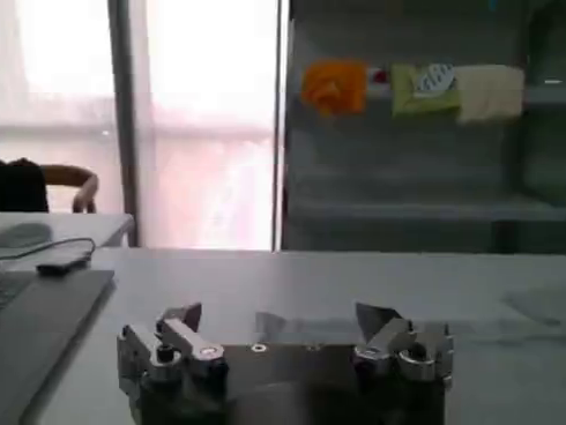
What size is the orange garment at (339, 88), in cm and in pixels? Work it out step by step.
Real span ≈ 18.6 cm
Endpoints: (302, 88), (366, 88)
Span in pixels = 366 - 302 = 64 px
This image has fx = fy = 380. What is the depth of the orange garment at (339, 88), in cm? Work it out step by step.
Distance from the camera = focal length * real span / span in pixels = 380 * 18.6 / 64 = 110.4 cm
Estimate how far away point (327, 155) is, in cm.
152.3
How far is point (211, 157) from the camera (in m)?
1.766
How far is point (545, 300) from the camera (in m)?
0.505
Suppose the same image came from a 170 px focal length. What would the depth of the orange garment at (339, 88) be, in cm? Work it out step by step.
Distance from the camera = focal length * real span / span in pixels = 170 * 18.6 / 64 = 49.4 cm
